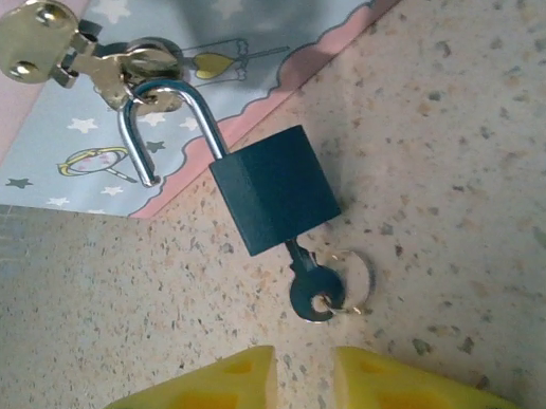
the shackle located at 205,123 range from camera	99 mm
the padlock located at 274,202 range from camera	95 mm
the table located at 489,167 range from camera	80 mm
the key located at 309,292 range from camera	101 mm
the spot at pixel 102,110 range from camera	112 mm
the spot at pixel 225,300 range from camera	135 mm
